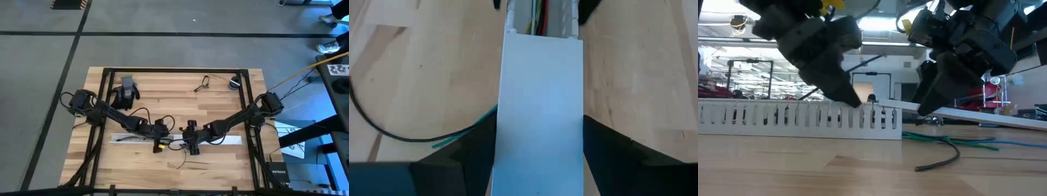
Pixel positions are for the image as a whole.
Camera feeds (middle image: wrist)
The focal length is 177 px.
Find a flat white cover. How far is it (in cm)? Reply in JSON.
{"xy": [540, 98], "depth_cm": 10.1}
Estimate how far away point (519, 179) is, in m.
0.093
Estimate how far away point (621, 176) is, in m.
0.070
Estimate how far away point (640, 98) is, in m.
0.156
